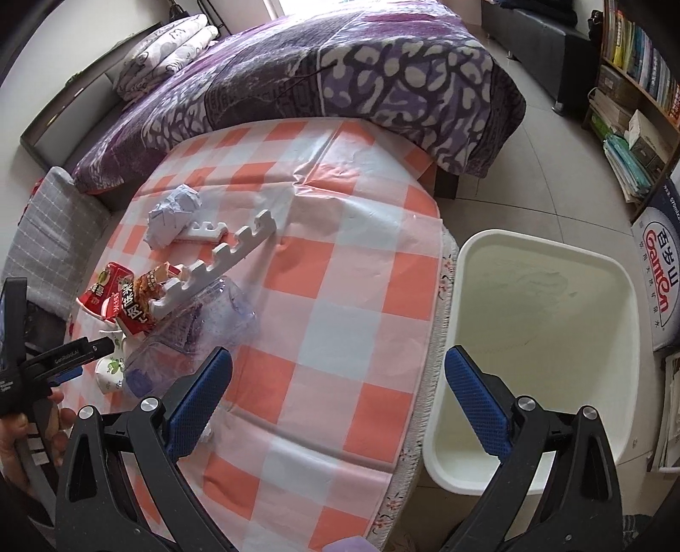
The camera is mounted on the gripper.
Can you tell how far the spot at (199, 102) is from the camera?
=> I'd say 40.9 cm.
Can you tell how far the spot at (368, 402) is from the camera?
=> I'd say 17.8 cm.
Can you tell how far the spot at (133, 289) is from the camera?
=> I'd say 18.5 cm.
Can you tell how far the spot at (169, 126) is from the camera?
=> I'd say 46.2 cm.
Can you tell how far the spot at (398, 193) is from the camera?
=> I'd say 27.3 cm.
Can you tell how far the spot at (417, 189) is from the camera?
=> I'd say 28.2 cm.
